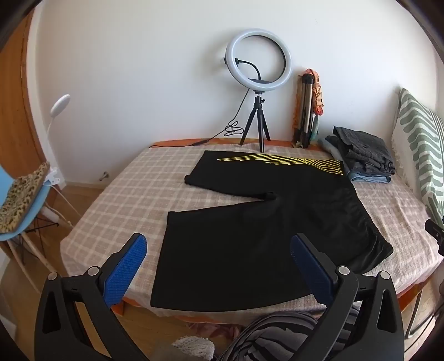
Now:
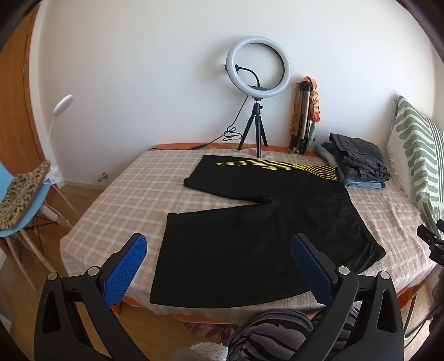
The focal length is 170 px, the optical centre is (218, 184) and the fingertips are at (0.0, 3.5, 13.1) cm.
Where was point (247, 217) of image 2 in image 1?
[250, 214]
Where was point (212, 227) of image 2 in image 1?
[214, 226]
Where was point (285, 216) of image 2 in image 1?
[289, 213]
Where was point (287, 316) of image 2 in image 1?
[294, 319]
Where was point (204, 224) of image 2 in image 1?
[205, 223]
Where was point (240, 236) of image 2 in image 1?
[243, 234]
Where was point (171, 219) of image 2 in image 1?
[172, 218]
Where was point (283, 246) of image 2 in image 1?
[287, 245]
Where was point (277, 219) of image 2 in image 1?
[281, 216]
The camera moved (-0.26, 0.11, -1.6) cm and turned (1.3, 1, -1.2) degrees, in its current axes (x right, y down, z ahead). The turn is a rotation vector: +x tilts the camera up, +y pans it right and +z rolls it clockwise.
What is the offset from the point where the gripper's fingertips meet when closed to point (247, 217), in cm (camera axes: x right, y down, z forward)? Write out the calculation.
In image 1: (250, 214)
Lens distortion: small
Corrected for the turn = (250, 214) rotated by (-1.3, -1, 1.2) degrees = (246, 219)
Shift in y = 219 - 217 = 2 px, too small to triangulate
Depth: about 34.9 cm
Right of the camera = (x - centre x) * depth / focal length = (247 - 218) * 34.9 / 170 = 6.0 cm
Down from the camera = (y - centre y) * depth / focal length = (217 - 184) * 34.9 / 170 = 6.8 cm
Offset = (right, down, depth) - fingertips = (6.0, 6.8, 34.9) - (0.0, 3.5, 13.1) = (6.0, 3.3, 21.8) cm
Between the fingers? no
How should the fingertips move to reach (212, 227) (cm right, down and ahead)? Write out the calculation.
In image 1: (214, 226)
Lens distortion: small
Corrected for the turn = (214, 226) rotated by (-1.3, -1, 1.2) degrees = (210, 230)
Shift in y = 230 - 227 = 3 px, too small to triangulate
Depth: about 33.4 cm
Right of the camera: about -1.1 cm
Down from the camera: about 8.7 cm
Offset = (right, down, depth) - fingertips = (-1.1, 8.7, 33.4) - (0.0, 3.5, 13.1) = (-1.1, 5.2, 20.3) cm
Between the fingers? no
